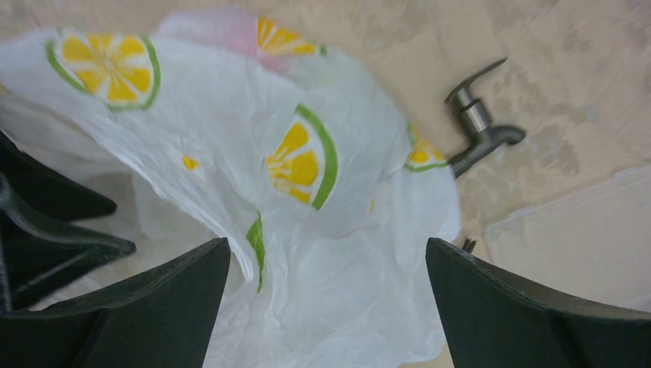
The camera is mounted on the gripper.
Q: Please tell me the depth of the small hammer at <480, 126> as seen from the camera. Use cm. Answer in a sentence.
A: Measured from the camera, the small hammer at <480, 126> is 30.0 centimetres away.
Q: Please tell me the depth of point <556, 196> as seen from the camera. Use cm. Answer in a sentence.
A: Measured from the camera, point <556, 196> is 33.5 centimetres away.
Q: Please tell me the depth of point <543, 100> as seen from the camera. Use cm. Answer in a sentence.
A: Measured from the camera, point <543, 100> is 32.8 centimetres away.
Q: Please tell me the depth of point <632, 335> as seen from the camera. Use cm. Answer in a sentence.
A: Measured from the camera, point <632, 335> is 4.9 centimetres away.
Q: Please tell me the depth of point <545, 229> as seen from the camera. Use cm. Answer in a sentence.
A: Measured from the camera, point <545, 229> is 33.6 centimetres away.
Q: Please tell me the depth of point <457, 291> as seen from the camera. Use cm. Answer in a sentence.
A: Measured from the camera, point <457, 291> is 11.4 centimetres away.
